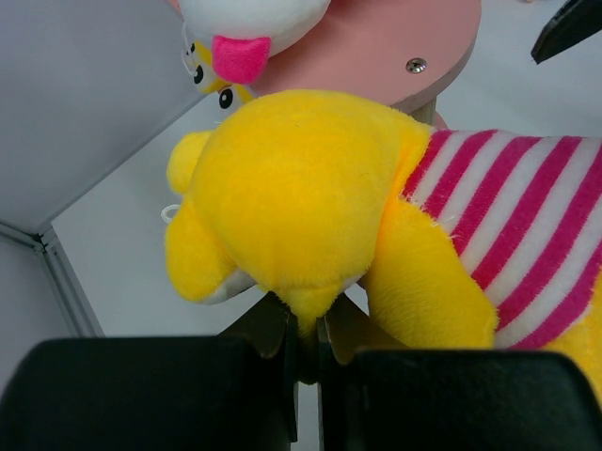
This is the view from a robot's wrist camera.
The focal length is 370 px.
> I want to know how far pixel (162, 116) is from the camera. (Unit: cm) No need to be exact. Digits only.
80
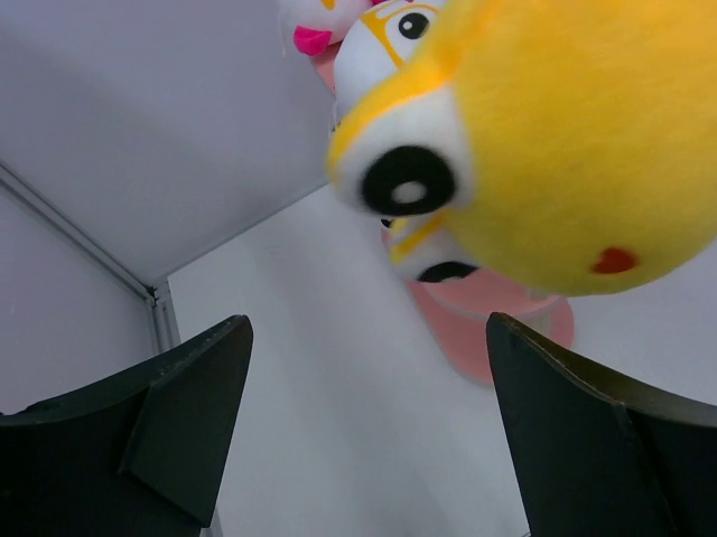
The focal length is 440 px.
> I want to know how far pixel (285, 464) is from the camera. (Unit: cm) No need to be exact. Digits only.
59
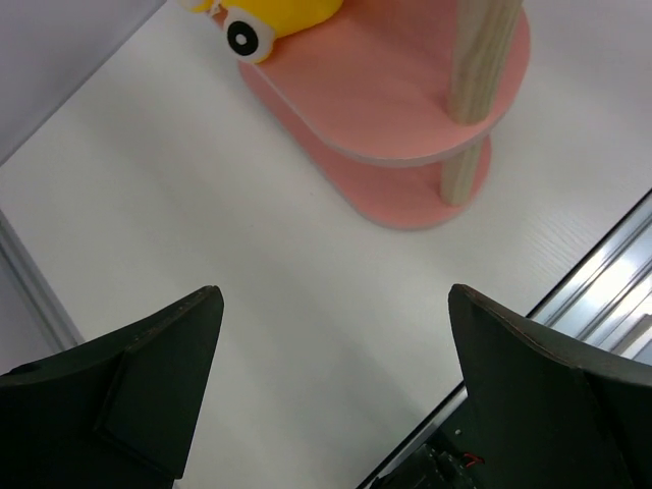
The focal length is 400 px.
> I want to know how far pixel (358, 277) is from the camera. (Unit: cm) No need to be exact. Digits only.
46
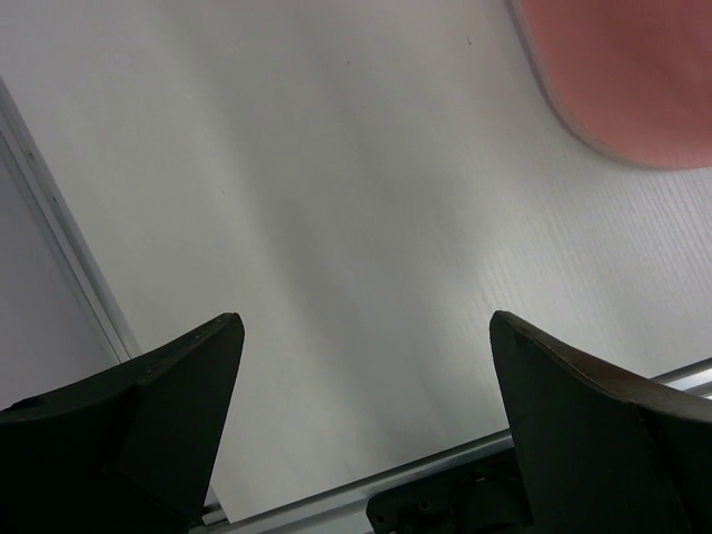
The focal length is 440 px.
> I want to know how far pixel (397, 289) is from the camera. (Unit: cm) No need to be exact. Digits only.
33
